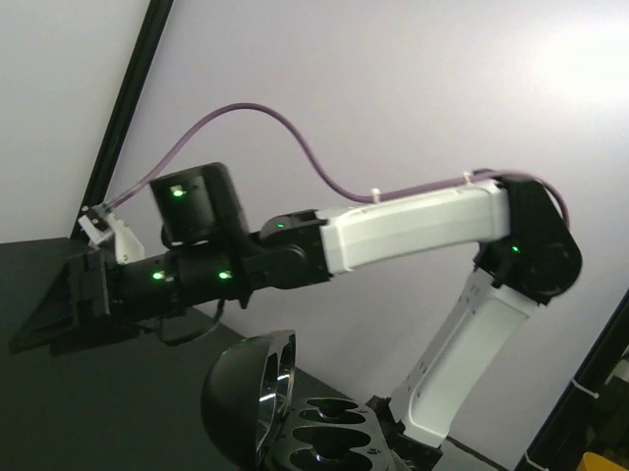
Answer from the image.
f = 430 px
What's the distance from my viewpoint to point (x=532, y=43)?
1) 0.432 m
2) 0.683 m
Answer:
2) 0.683 m
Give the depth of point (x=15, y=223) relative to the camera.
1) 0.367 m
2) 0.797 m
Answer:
2) 0.797 m
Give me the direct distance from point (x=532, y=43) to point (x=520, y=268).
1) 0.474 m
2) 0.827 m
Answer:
1) 0.474 m
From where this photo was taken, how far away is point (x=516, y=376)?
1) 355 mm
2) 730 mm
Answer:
2) 730 mm
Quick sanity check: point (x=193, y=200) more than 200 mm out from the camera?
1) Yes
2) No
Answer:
1) Yes
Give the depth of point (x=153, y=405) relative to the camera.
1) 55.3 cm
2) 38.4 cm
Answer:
1) 55.3 cm
